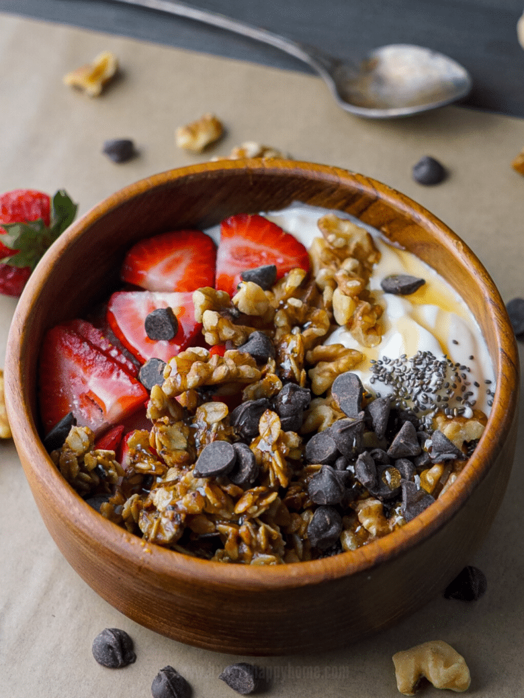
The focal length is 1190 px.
Operator: Along the viewing direction, how far away is the surface at (112, 472)? Round it.
Robot: 29 centimetres
Operator: In this photo, does the sliced strawberry at pixel (83, 382) lie less than 70 centimetres from the point the shot was taken from?
Robot: Yes
Operator: Range to the chocolate chip at pixel (467, 585)? Round it.
Robot: 31 centimetres
Operator: Camera-to-chia seed cluster at pixel (426, 384) range? Round it.
Robot: 30 centimetres
Operator: distance from camera to the surface at (484, 288)? Round it.
Robot: 30 centimetres
Operator: Estimate the distance that separates the sliced strawberry at pixel (83, 382) and the surface at (188, 401). Round it.
Robot: 3 centimetres
Operator: Estimate the camera's range to the surface at (188, 401). Round it.
Robot: 29 centimetres
